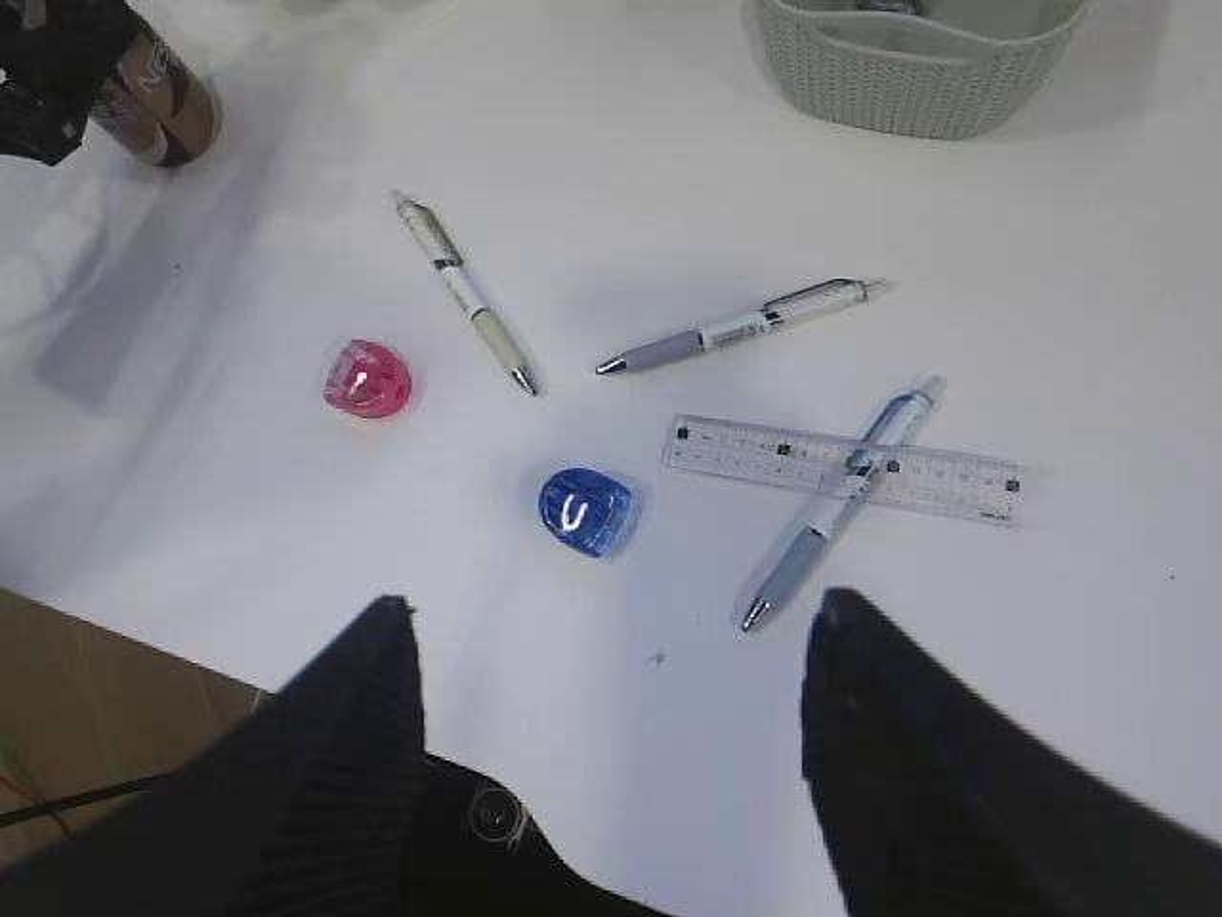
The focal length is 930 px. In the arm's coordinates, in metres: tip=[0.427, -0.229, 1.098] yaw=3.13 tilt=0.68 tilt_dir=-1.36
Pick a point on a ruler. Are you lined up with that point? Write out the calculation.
Ruler: at (961, 486)
Spot straight below the gripper: (715, 634)
Offset right in the picture ~ 0.113 m
Offset up in the picture ~ 0.064 m
Picture right, in the arm's axes = (cos(yaw), sin(yaw)) = (cos(3.13), sin(3.13)) = (-1.000, 0.012)
Picture up, in the arm's axes = (-sin(yaw), cos(yaw)) = (-0.012, -1.000)
Move = offset right * picture right + offset up * picture up = 0.113 * (-1.000, 0.012) + 0.064 * (-0.012, -1.000) = (-0.114, -0.063) m
Goal = tip + move = (0.427, -0.229) + (-0.114, -0.063) = (0.313, -0.292) m
Length of the move = sqrt((-0.114)**2 + (-0.063)**2) = 0.130 m
Lined up (within 0.02 m)? 0.130 >= 0.02, so no
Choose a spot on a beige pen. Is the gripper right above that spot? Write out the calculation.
Beige pen: at (422, 220)
Spot straight below the gripper: (715, 634)
Offset right in the picture ~ -0.151 m
Offset up in the picture ~ 0.222 m
Picture right, in the arm's axes = (cos(yaw), sin(yaw)) = (cos(3.13), sin(3.13)) = (-1.000, 0.012)
Picture up, in the arm's axes = (-sin(yaw), cos(yaw)) = (-0.012, -1.000)
Move = offset right * picture right + offset up * picture up = -0.151 * (-1.000, 0.012) + 0.222 * (-0.012, -1.000) = (0.148, -0.224) m
Goal = tip + move = (0.427, -0.229) + (0.148, -0.224) = (0.575, -0.453) m
Length of the move = sqrt(0.148**2 + (-0.224)**2) = 0.268 m
Lined up (within 0.02 m)? 0.268 >= 0.02, so no
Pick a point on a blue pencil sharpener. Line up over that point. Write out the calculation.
Blue pencil sharpener: at (583, 505)
Spot straight below the gripper: (715, 634)
Offset right in the picture ~ -0.058 m
Offset up in the picture ~ 0.059 m
Picture right, in the arm's axes = (cos(yaw), sin(yaw)) = (cos(3.13), sin(3.13)) = (-1.000, 0.012)
Picture up, in the arm's axes = (-sin(yaw), cos(yaw)) = (-0.012, -1.000)
Move = offset right * picture right + offset up * picture up = -0.058 * (-1.000, 0.012) + 0.059 * (-0.012, -1.000) = (0.057, -0.060) m
Goal = tip + move = (0.427, -0.229) + (0.057, -0.060) = (0.484, -0.289) m
Length of the move = sqrt(0.057**2 + (-0.060)**2) = 0.083 m
Lined up already (within 0.02 m)? 0.083 >= 0.02, so no
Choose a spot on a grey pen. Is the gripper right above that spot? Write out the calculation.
Grey pen: at (905, 411)
Spot straight below the gripper: (715, 634)
Offset right in the picture ~ 0.092 m
Offset up in the picture ~ 0.100 m
Picture right, in the arm's axes = (cos(yaw), sin(yaw)) = (cos(3.13), sin(3.13)) = (-1.000, 0.012)
Picture up, in the arm's axes = (-sin(yaw), cos(yaw)) = (-0.012, -1.000)
Move = offset right * picture right + offset up * picture up = 0.092 * (-1.000, 0.012) + 0.100 * (-0.012, -1.000) = (-0.093, -0.099) m
Goal = tip + move = (0.427, -0.229) + (-0.093, -0.099) = (0.334, -0.328) m
Length of the move = sqrt((-0.093)**2 + (-0.099)**2) = 0.136 m
Lined up (within 0.02 m)? 0.136 >= 0.02, so no
